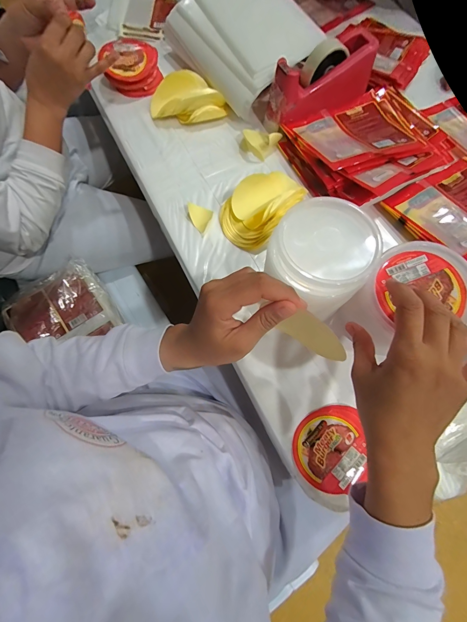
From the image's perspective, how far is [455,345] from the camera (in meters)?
0.241

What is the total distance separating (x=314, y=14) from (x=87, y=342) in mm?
895

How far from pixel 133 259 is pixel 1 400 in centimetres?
48.9

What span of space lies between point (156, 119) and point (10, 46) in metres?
0.259

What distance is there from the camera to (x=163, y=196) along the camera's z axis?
50.0cm

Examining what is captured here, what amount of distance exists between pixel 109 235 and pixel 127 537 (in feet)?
1.937

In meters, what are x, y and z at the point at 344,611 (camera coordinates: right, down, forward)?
(0.093, 0.252, 0.238)

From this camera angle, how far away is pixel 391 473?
23.1 cm

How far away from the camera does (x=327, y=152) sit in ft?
1.573

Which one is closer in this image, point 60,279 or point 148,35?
point 60,279

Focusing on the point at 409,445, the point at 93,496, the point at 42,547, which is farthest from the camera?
the point at 409,445

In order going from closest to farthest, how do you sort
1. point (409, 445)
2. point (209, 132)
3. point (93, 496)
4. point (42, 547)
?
point (42, 547) → point (93, 496) → point (409, 445) → point (209, 132)

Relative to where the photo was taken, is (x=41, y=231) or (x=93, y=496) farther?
(x=41, y=231)

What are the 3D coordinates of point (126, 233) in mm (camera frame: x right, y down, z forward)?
(-247, -178, 654)

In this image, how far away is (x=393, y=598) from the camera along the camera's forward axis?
0.725ft

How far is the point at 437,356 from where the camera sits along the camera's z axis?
0.231 metres

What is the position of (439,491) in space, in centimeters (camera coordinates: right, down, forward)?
(60.3, 53.0, 83.1)

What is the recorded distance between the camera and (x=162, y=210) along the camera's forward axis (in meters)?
0.489

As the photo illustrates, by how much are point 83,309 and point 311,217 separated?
1.544ft

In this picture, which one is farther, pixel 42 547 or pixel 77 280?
pixel 77 280

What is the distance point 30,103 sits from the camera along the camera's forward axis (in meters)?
0.431

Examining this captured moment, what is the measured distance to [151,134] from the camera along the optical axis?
0.554 metres

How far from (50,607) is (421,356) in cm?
28.3
